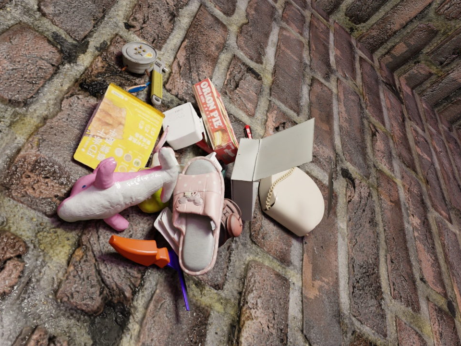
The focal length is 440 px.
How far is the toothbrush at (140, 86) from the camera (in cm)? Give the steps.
Edge pixels: (127, 90), (150, 83)
Physical size parallel to the image plane ~ 7.2 cm
Size in pixels = sqrt((150 - 127)**2 + (90 - 83)**2) = 24 px
Distance = focal length * physical size / size in pixels = 440 * 7.2 / 24 = 132.0 cm
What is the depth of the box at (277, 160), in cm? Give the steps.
Edge pixels: (231, 199), (314, 118)
Physical size parallel to the image plane ~ 29.8 cm
Size in pixels = sqrt((314 - 231)**2 + (199 - 118)**2) = 116 px
Distance = focal length * physical size / size in pixels = 440 * 29.8 / 116 = 113.0 cm
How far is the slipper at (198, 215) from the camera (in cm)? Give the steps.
Edge pixels: (201, 156), (193, 274)
Physical size parallel to the image plane ~ 26.0 cm
Size in pixels = sqrt((201 - 193)**2 + (274 - 156)**2) = 118 px
Distance = focal length * physical size / size in pixels = 440 * 26.0 / 118 = 96.9 cm
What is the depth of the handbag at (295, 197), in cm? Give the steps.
Edge pixels: (262, 179), (320, 221)
Physical size parallel to the image plane ~ 22.2 cm
Size in pixels = sqrt((320 - 262)**2 + (221 - 179)**2) = 72 px
Distance = focal length * physical size / size in pixels = 440 * 22.2 / 72 = 135.7 cm
